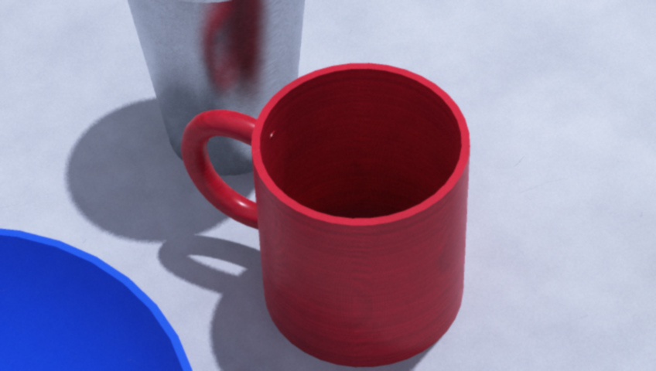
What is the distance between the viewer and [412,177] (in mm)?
718

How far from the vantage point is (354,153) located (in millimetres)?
716

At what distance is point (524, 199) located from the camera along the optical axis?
2.452ft

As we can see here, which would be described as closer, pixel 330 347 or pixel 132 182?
pixel 330 347

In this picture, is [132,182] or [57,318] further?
[132,182]

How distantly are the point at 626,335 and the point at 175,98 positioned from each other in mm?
198

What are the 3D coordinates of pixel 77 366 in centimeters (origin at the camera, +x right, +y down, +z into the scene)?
(-9.1, 6.6, 67.3)

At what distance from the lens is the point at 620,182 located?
75.2 centimetres

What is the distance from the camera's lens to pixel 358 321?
67.4 cm

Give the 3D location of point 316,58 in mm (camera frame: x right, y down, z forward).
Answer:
(-5, -55, 803)

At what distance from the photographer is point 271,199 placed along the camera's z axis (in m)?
0.65

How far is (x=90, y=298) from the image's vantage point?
0.67 m

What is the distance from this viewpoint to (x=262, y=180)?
64.6cm

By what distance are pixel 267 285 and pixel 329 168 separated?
0.179 feet

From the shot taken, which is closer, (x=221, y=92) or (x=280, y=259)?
(x=280, y=259)

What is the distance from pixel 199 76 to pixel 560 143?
0.523 ft

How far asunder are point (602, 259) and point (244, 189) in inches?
5.81
